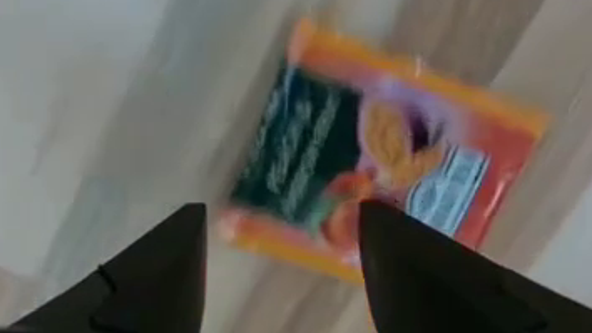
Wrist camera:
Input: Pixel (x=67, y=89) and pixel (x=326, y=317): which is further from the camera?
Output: pixel (x=326, y=317)
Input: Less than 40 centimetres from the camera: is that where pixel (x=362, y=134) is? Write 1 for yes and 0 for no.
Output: 1
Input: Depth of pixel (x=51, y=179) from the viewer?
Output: roughly 14.7 centimetres
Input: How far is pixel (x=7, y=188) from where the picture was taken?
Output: roughly 14.6 centimetres
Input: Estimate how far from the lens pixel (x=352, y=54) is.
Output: roughly 14.7 centimetres
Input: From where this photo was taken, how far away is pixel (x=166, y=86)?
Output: roughly 14.4 centimetres
